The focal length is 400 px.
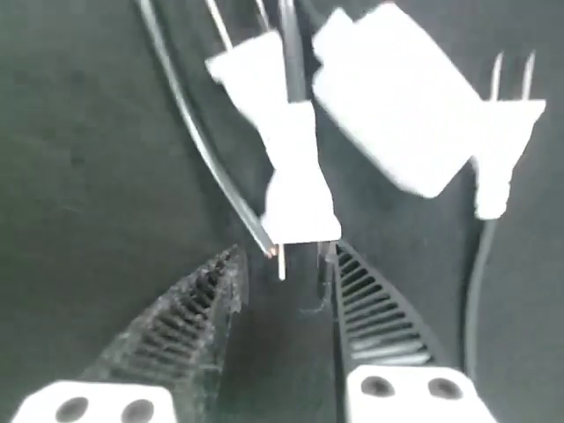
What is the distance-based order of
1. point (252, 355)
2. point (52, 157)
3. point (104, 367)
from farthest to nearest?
point (252, 355) > point (52, 157) > point (104, 367)

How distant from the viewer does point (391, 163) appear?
12.2cm

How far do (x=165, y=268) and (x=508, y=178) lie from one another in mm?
119

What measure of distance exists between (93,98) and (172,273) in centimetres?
5.4

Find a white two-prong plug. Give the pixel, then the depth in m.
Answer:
(295, 189), 0.120 m

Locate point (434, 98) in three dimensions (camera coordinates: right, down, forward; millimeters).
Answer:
(41, -33, 115)

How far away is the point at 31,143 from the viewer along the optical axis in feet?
0.35

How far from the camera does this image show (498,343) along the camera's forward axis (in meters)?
0.16

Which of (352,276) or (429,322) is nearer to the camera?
(352,276)

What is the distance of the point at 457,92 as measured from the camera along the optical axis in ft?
0.38

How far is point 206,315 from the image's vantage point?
0.10 metres

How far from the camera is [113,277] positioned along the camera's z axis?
0.392 feet

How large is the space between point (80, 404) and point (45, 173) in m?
0.06

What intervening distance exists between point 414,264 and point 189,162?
8.5cm

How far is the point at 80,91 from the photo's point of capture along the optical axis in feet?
0.34

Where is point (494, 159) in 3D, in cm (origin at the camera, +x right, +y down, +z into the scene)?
(6.8, -1.7, 13.3)

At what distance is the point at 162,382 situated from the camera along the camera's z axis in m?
0.08

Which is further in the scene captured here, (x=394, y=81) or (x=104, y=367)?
(x=394, y=81)
